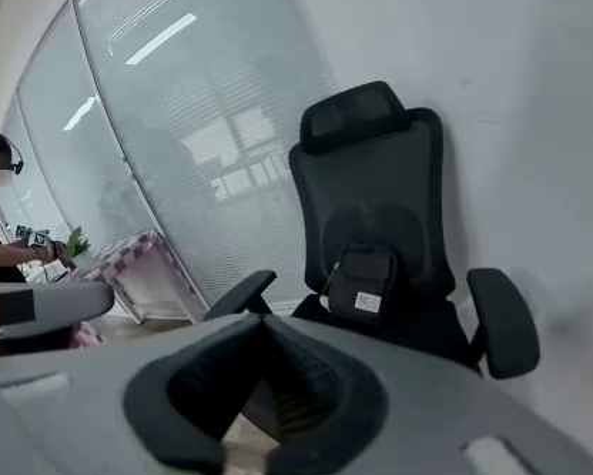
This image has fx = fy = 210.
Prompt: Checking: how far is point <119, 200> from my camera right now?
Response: 100.0 cm

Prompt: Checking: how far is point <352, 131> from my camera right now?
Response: 64.3 cm

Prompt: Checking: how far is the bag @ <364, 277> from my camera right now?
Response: 61.8 cm

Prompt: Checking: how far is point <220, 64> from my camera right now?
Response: 65.1 cm

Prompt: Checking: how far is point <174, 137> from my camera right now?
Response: 80.8 cm

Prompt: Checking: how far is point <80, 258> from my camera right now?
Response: 71.5 cm

